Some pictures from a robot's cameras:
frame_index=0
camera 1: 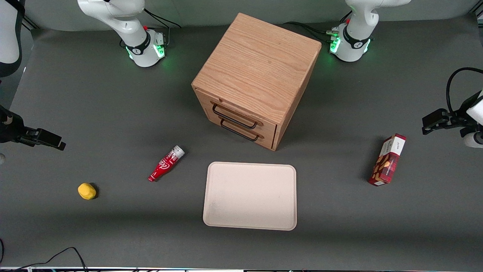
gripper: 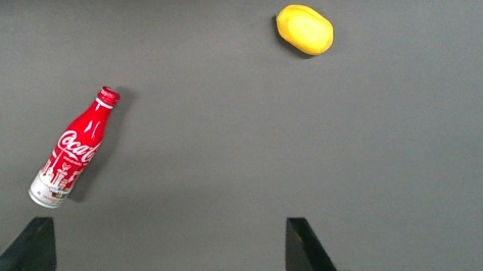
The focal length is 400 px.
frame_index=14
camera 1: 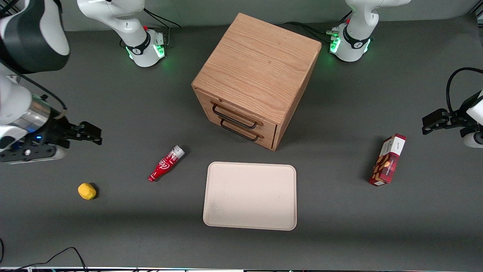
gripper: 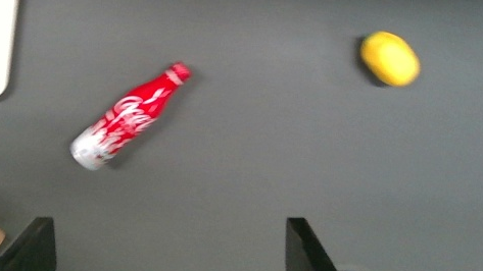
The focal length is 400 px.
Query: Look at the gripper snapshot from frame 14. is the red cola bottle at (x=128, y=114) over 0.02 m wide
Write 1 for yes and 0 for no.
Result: 1
